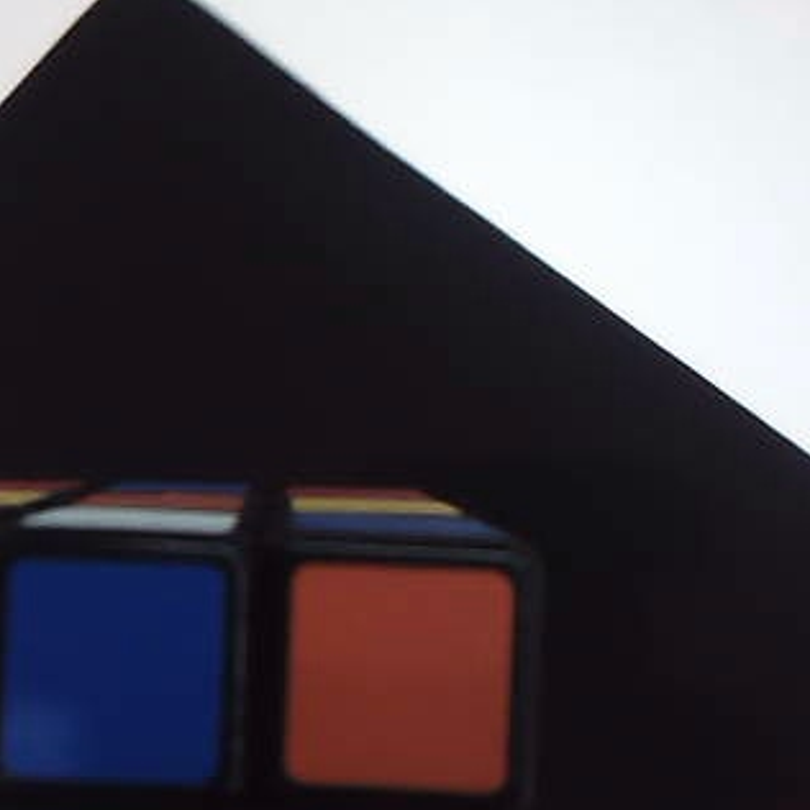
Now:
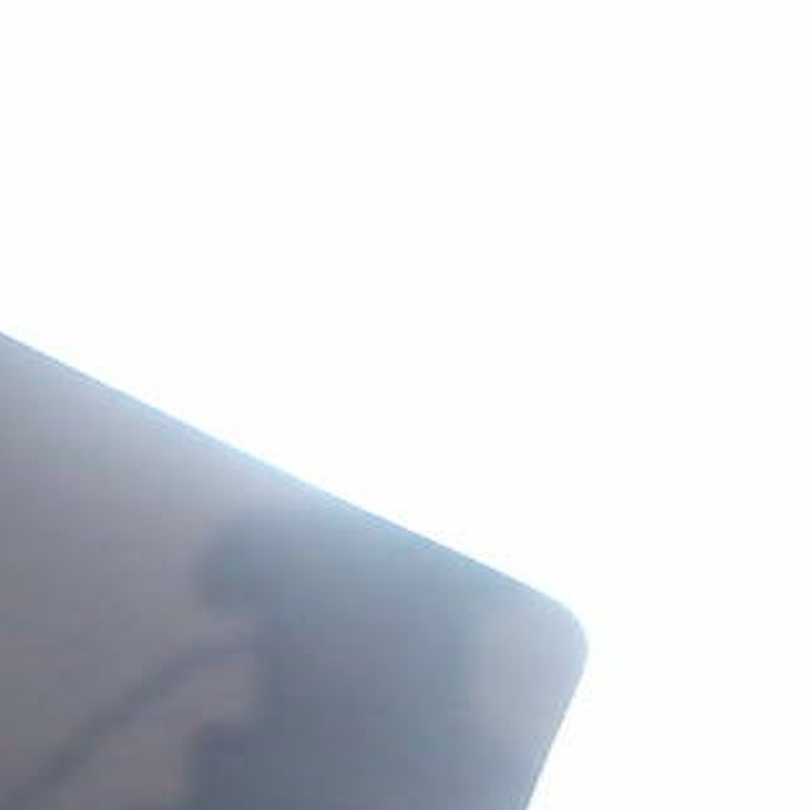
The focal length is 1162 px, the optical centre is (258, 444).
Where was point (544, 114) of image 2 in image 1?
out of view
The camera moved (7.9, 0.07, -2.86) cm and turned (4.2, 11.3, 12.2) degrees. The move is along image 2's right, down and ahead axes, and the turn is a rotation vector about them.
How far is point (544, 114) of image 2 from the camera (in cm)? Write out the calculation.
Same point in image 1: out of view, so can't triangulate
Estimated depth ≈ 39.0 cm
